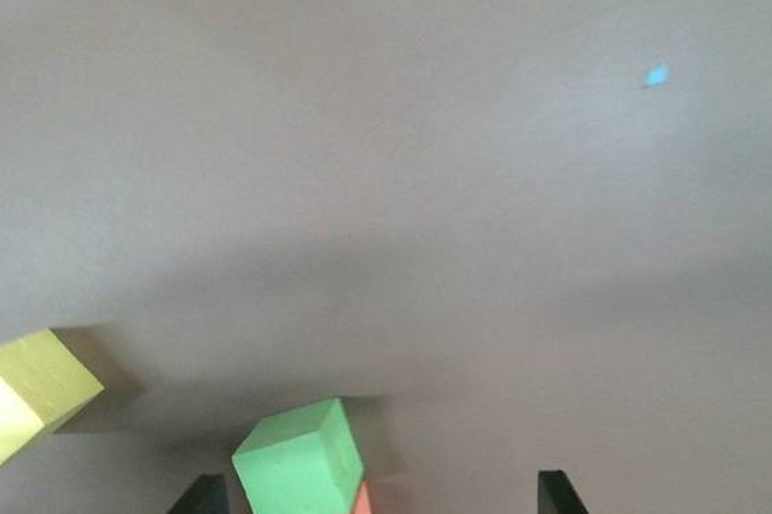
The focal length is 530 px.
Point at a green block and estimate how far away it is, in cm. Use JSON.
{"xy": [299, 468], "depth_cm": 32.6}
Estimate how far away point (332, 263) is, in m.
0.365
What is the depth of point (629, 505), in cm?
39.3
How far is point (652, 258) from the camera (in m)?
0.360
